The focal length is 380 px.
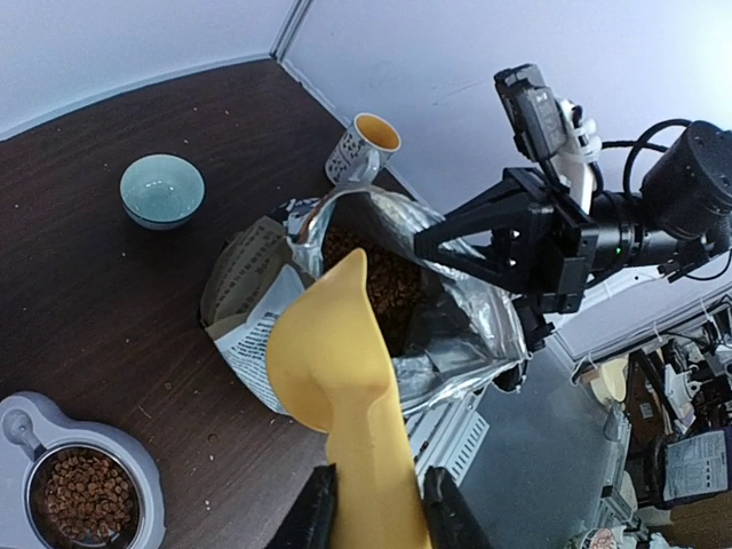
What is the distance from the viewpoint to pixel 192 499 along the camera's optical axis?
0.33m

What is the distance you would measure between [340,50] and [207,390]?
71.2 cm

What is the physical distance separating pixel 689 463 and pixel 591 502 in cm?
81.1

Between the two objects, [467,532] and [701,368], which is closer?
[467,532]

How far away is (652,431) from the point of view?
2118mm

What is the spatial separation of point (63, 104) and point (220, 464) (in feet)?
1.94

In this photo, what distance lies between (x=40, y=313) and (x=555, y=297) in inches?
19.88

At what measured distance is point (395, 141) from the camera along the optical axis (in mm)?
611

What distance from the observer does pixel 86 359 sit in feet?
1.10

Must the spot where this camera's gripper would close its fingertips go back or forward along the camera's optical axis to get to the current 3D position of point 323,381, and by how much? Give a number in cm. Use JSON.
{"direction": "forward", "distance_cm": 2.7}

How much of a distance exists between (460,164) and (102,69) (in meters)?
0.69

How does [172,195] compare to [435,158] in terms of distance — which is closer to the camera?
[172,195]

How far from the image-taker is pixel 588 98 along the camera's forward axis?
53.3 cm

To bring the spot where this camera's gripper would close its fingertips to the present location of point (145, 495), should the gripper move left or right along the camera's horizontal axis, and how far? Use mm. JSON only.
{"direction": "left", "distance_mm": 213}

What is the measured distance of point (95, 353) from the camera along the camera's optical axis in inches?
13.55

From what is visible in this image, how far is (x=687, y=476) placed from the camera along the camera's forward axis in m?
0.96

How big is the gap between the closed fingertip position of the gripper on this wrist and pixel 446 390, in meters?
0.18

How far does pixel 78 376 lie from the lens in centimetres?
32.3

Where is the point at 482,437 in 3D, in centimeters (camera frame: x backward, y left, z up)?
(-56.7, -16.8, -24.2)

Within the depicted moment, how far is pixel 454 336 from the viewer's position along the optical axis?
0.968 feet

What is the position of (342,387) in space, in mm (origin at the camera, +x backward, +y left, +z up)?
(-115, 10, -31)

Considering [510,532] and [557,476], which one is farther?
[557,476]

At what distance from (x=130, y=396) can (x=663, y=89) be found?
0.86 metres

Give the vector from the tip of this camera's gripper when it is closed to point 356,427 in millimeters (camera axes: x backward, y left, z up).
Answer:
(-6, 7, 15)

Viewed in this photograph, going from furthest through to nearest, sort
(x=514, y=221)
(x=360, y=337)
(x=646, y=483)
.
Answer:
(x=646, y=483) > (x=514, y=221) > (x=360, y=337)

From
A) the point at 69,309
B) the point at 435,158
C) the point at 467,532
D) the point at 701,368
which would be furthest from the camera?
the point at 701,368

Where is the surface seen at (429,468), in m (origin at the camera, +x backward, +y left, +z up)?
(-0.091, -0.014, -0.047)
